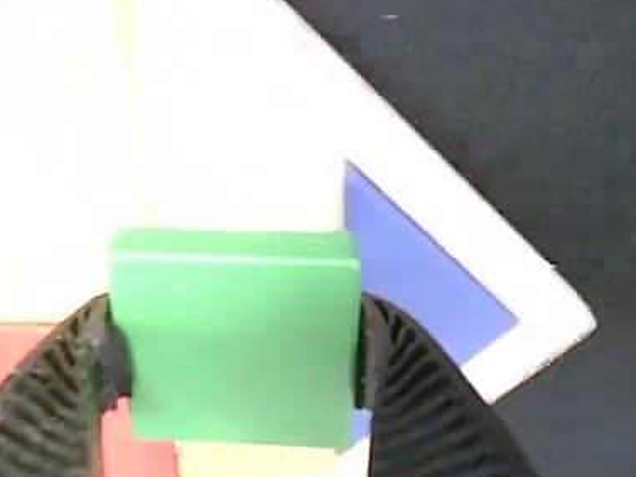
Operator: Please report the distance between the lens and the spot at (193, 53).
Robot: 5.3 in.
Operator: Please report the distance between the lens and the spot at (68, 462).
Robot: 3.6 in.
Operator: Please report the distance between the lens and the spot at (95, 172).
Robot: 5.7 in.
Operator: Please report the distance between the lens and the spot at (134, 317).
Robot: 4.8 in.
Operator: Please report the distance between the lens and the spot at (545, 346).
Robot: 6.5 in.
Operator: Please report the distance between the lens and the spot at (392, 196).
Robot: 5.9 in.
